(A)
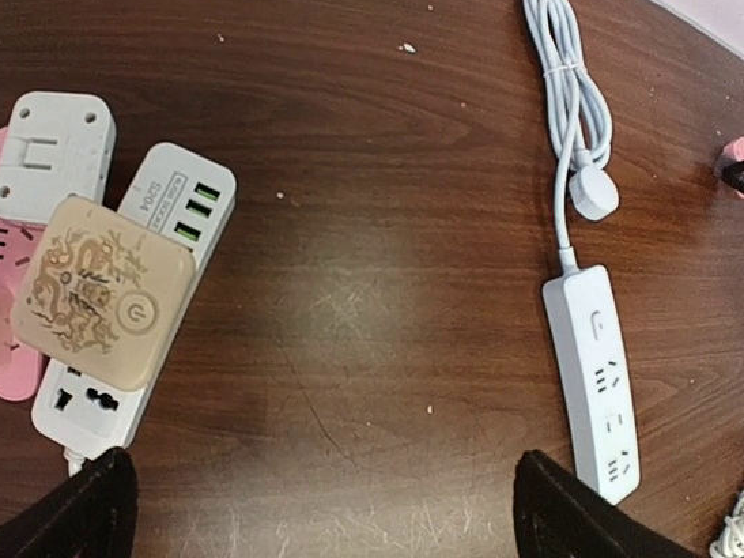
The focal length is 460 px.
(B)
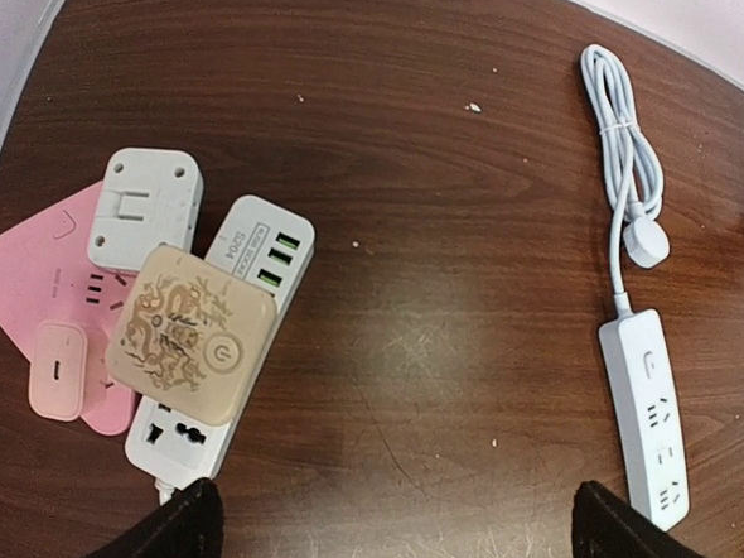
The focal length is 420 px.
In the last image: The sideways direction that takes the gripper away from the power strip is left.
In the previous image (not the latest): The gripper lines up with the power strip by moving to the right.
